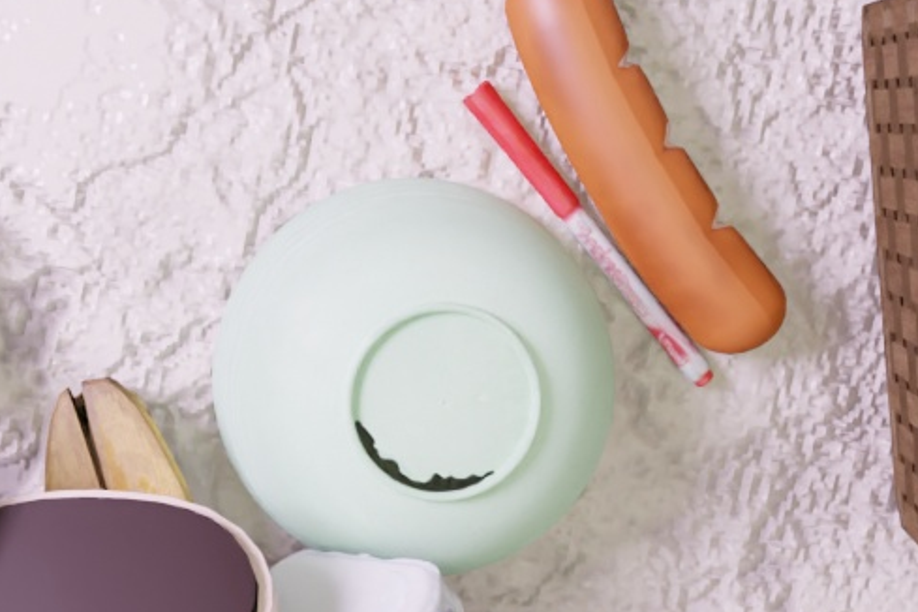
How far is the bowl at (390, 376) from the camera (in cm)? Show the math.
Edges: (212, 376), (615, 376)
Actual size ≈ 14.2 cm
Apparent size = 615 − 212 = 403 px
Focal length ≈ 1720 px
Distance from the camera = focal length × actual size / apparent size = 1720 × 14.2 / 403 = 60.6 cm
